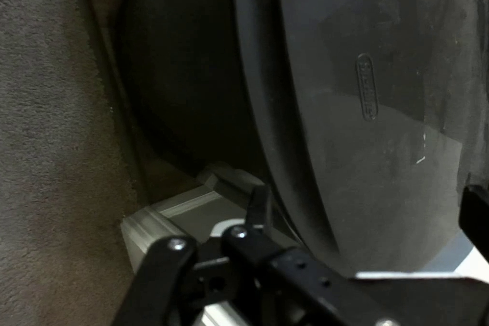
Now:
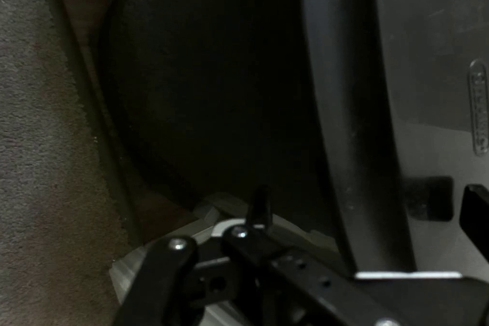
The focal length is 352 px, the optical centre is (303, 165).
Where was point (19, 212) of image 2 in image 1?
[46, 168]
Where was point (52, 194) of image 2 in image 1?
[74, 154]
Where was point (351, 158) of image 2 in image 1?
[268, 115]
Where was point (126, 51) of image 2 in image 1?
[138, 33]
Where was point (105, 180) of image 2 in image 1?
[119, 145]
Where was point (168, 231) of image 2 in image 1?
[174, 194]
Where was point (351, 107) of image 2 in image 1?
[267, 81]
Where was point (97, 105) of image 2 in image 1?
[114, 79]
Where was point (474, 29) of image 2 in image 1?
[360, 33]
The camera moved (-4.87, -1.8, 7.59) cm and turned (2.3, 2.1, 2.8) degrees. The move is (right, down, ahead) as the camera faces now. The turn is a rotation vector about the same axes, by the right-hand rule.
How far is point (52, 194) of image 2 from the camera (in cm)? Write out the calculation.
Same point in image 1: (74, 154)
Lens distortion: small
Without the rotation = (74, 154) rotated by (-2.3, -2.1, -2.8) degrees = (55, 180)
Shift in y = 180 − 194 = -14 px
Pixels from centre = 180 − 165 = 15 px
Depth = (focal length × move down − pixels from centre × move ahead) / shift = (352 × (-1.8) − 15 × 7.59) / (-14) = (-633.6 − 113.85) / (-14) = -747.45 / (-14) = 53.4 cm
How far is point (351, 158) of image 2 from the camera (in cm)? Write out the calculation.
Same point in image 1: (268, 115)
Lens distortion: small
Without the rotation = (268, 115) rotated by (-2.3, -2.1, -2.8) degrees = (253, 131)
Shift in x = 253 − 351 = -98 px
Pixels from centre = 253 − 303 = -50 px
Depth = (focal length × move right − pixels from centre × move ahead) / shift = (352 × (-4.87) − (-50) × 7.59) / (-98) = (-1714.24 − (-379.5)) / (-98) = -1334.74 / (-98) = 13.6 cm
